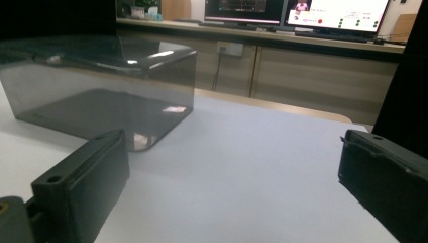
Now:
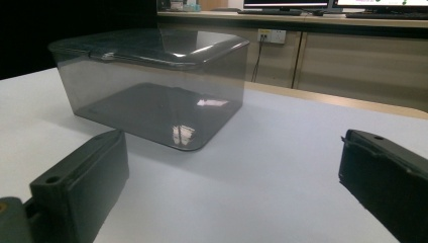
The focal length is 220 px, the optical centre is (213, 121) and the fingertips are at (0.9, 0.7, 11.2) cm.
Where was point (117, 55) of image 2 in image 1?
[63, 58]
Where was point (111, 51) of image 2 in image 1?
[57, 55]
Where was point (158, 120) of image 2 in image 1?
[107, 123]
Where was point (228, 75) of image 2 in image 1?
[176, 81]
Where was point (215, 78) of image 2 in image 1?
[162, 84]
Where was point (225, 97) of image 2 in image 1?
[175, 102]
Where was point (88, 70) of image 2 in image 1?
[33, 73]
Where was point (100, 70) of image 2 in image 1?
[46, 74]
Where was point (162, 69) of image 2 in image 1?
[109, 74]
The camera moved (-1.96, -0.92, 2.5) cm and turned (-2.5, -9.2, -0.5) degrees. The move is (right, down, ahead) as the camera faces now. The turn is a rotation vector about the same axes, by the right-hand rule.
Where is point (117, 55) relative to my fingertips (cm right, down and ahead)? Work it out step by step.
In image 1: (63, 58)
Lens distortion: small
With the camera's turn undone = (63, 58) rotated by (2.5, 9.2, 0.5) degrees = (109, 52)
Shift in x = 109 − 117 = -8 px, too small to triangulate
Depth by eye ≈ 23.1 cm
Right of the camera = (x − centre x) × depth / focal length = (117 − 213) × 23.1 / 220 = -10.1 cm
Down from the camera = (y − centre y) × depth / focal length = (55 − 121) × 23.1 / 220 = -6.9 cm
From the fingertips = (right, down, depth) − fingertips = (-10.1, -6.9, 23.1) − (0.9, 0.7, 11.2) = (-11.0, -7.6, 11.9) cm
Is that point where the fingertips would close? no
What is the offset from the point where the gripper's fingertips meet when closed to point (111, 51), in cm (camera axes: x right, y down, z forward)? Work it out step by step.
In image 1: (57, 55)
Lens distortion: small
With the camera's turn undone = (57, 55) rotated by (2.5, 9.2, 0.5) degrees = (104, 50)
Shift in x = 104 − 111 = -7 px, too small to triangulate
Depth by eye ≈ 23.6 cm
Right of the camera ≈ -11.1 cm
Down from the camera ≈ -7.5 cm
From the fingertips = (right, down, depth) − fingertips = (-11.1, -7.5, 23.6) − (0.9, 0.7, 11.2) = (-12.0, -8.2, 12.4) cm
Is that point where the fingertips would close? no
